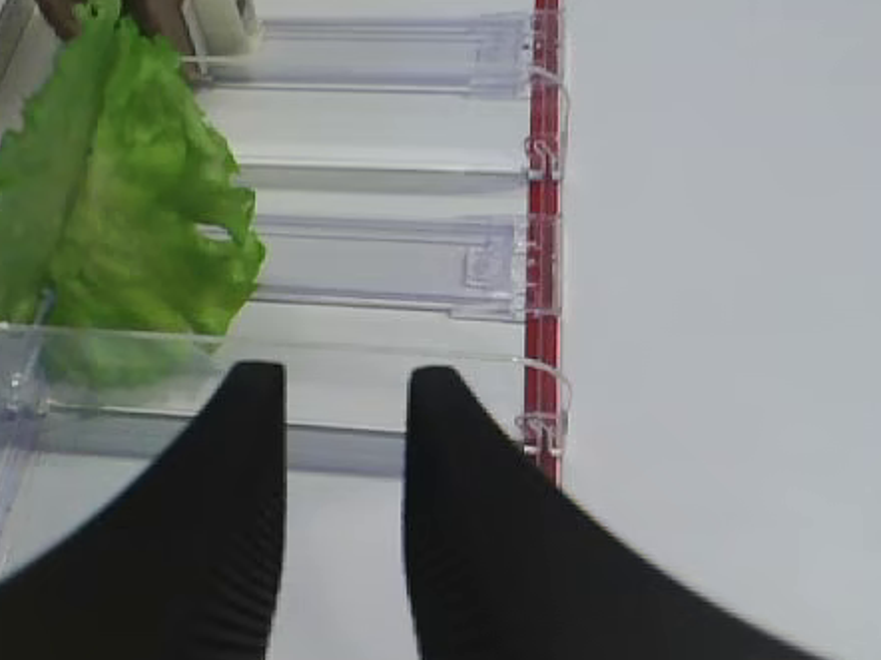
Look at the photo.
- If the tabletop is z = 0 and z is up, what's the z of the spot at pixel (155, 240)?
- 0.052m
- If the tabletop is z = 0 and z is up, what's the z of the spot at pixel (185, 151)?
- 0.079m
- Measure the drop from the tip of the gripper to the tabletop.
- 0.171m
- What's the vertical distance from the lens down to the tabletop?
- 0.284m
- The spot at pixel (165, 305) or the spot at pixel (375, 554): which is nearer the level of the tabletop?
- The spot at pixel (375, 554)
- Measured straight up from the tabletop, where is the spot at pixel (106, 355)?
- 0.019m
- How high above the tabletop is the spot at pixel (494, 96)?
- 0.000m
